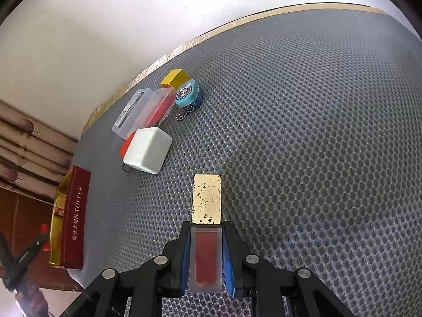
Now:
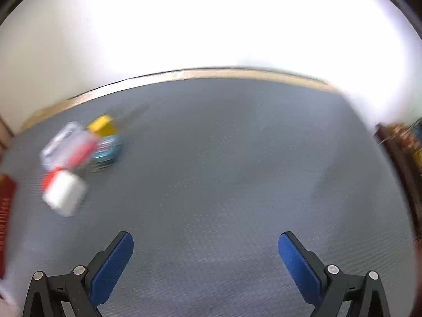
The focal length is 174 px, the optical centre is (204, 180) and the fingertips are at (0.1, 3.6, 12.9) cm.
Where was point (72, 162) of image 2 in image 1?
[149, 119]
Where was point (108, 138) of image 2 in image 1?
[185, 84]
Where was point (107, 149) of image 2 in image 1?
[186, 93]
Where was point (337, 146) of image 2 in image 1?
out of view
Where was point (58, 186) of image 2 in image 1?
[139, 145]
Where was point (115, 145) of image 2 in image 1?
[195, 87]
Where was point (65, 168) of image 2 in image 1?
[143, 127]
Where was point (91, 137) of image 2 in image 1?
[166, 90]
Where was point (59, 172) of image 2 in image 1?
[138, 131]
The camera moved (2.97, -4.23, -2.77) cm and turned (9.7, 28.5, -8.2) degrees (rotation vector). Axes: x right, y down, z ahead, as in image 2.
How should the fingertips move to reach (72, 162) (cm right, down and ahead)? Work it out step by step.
In image 1: (149, 119)
Lens distortion: large, but it mostly cancels out here
Without the rotation = (149, 119) rotated by (-9.7, -28.5, 8.2) degrees = (44, 120)
Disparity in y = 120 − 162 = -42 px
Pixels from centre = 120 − 180 = -60 px
Depth = (focal length × move down − pixels from centre × move ahead) ÷ disparity = (174 × (-4.23) − (-60) × (-2.77)) ÷ (-42) = (-736.02 − 166.2) ÷ (-42) = -902.22 ÷ (-42) = 21.5 cm
Right of the camera ≈ -20.9 cm
Down from the camera ≈ -2.9 cm
From the fingertips = (right, down, depth) − fingertips = (-20.9, -2.9, 21.5) − (0.1, 3.6, 12.9) = (-21.0, -6.5, 8.6) cm
Would closing now pinch that exact spot? no
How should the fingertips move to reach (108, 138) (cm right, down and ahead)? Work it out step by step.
In image 1: (185, 84)
Lens distortion: too large to triangulate
Depth by eye ≈ 22.1 cm
Right of the camera ≈ -14.1 cm
Down from the camera ≈ -6.2 cm
From the fingertips = (right, down, depth) − fingertips = (-14.1, -6.2, 22.1) − (0.1, 3.6, 12.9) = (-14.2, -9.8, 9.2) cm
Would closing now pinch that exact spot? no
